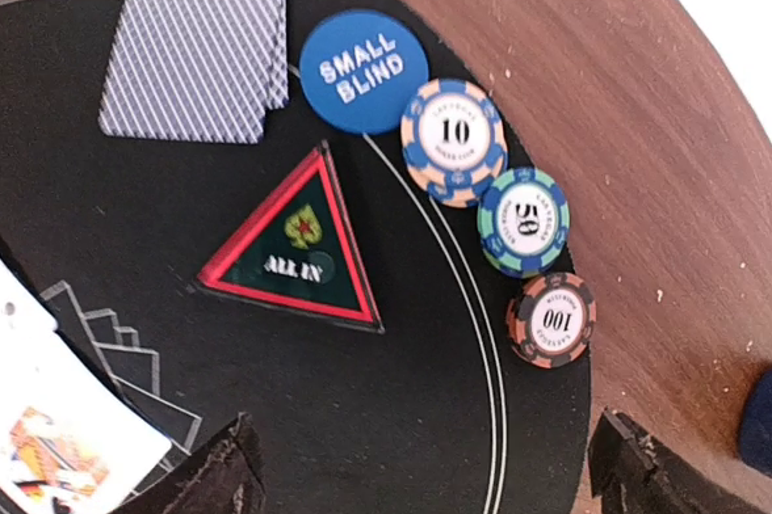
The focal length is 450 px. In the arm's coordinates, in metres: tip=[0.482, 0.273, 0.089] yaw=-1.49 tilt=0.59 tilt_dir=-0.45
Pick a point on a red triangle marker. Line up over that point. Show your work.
Red triangle marker: at (293, 260)
Spot straight below the gripper: (370, 371)
Gap right in the image ≈ -0.027 m
Gap up in the image ≈ 0.042 m
Image right, in the arm's axes = (cos(yaw), sin(yaw)) = (cos(-1.49), sin(-1.49)) = (0.081, -0.997)
Image up, in the arm's axes = (-sin(yaw), cos(yaw)) = (0.997, 0.081)
Move = gap right · image right + gap up · image up = -0.027 · (0.081, -0.997) + 0.042 · (0.997, 0.081) = (0.040, 0.030) m
New position = tip + move = (0.482, 0.273) + (0.040, 0.030) = (0.522, 0.303) m
Length of the move = √(0.040² + 0.030²) = 0.050 m
Already lined up (within 0.02 m)? 0.050 ≥ 0.02, so no
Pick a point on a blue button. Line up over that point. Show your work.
Blue button: at (363, 60)
Spot straight below the gripper: (370, 371)
Gap right in the image ≈ -0.004 m
Gap up in the image ≈ 0.115 m
Image right, in the arm's axes = (cos(yaw), sin(yaw)) = (cos(-1.49), sin(-1.49)) = (0.081, -0.997)
Image up, in the arm's axes = (-sin(yaw), cos(yaw)) = (0.997, 0.081)
Move = gap right · image right + gap up · image up = -0.004 · (0.081, -0.997) + 0.115 · (0.997, 0.081) = (0.114, 0.013) m
New position = tip + move = (0.482, 0.273) + (0.114, 0.013) = (0.596, 0.286) m
Length of the move = √(0.114² + 0.013²) = 0.115 m
Already lined up (within 0.02 m)? 0.115 ≥ 0.02, so no
